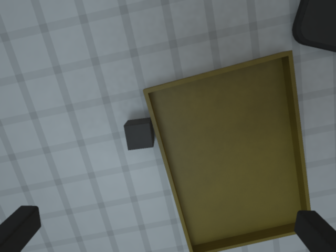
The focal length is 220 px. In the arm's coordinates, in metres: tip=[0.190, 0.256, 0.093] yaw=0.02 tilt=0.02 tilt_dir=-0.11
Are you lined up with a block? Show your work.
Block: pixel (139, 134)
Spot straight below the gripper: (166, 152)
Gap right in the picture ≈ -0.019 m
Gap up in the picture ≈ 0.018 m
Picture right, in the arm's axes = (cos(yaw), sin(yaw)) = (cos(0.02), sin(0.02)) = (1.000, 0.020)
Picture up, in the arm's axes = (-sin(yaw), cos(yaw)) = (-0.020, 1.000)
Move = gap right × picture right + gap up × picture up = -0.019 × (1.000, 0.020) + 0.018 × (-0.020, 1.000) = (-0.019, 0.018) m
Target = tip + move = (0.190, 0.256) + (-0.019, 0.018) = (0.171, 0.274) m
Distance to move = √((-0.019)² + 0.018²) = 0.026 m
Lined up (within 0.02 m)? 0.026 ≥ 0.02, so no
